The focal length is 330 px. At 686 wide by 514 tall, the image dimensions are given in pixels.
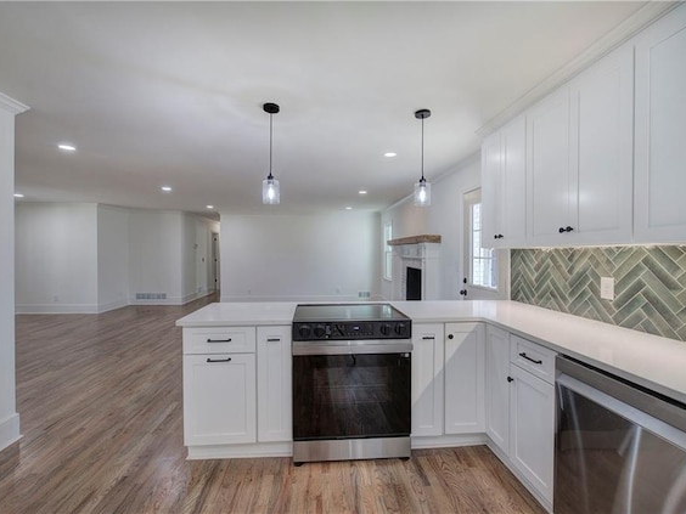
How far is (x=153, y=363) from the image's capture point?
13.0ft

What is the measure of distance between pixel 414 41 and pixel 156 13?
3.89 feet

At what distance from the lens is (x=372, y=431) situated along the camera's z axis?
2.19m

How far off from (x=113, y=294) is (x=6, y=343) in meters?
6.08

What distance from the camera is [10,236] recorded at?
2321 millimetres

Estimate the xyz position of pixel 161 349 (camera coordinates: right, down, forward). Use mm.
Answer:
(-2546, 1291, 4542)

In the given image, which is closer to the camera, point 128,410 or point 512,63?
point 512,63

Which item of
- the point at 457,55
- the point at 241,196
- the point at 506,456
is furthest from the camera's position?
the point at 241,196

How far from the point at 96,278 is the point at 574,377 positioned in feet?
27.6

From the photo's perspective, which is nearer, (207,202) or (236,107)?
(236,107)

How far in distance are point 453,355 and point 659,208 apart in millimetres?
1362

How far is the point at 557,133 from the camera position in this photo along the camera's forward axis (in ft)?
6.48

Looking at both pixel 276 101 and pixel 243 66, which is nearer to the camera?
pixel 243 66

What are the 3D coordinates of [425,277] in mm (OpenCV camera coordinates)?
(1134, 286, 4574)

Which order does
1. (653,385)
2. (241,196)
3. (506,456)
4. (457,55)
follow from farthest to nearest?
1. (241,196)
2. (506,456)
3. (457,55)
4. (653,385)

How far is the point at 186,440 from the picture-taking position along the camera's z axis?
2125 mm

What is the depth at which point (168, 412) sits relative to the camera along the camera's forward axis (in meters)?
2.80

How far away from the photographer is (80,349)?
179 inches

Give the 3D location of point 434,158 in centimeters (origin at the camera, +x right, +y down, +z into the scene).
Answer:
(100, -108, 362)

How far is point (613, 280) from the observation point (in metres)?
1.94

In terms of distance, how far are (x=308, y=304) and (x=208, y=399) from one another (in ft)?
3.26

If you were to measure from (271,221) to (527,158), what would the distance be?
7.30m

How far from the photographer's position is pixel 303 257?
8.88 meters
